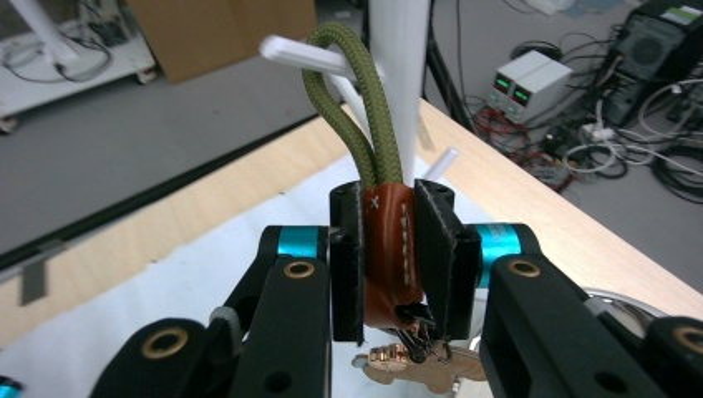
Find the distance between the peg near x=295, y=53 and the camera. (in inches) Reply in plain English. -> About 3.8 inches from the camera.
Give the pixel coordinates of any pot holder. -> I can't tell, because I don't see any pot holder.
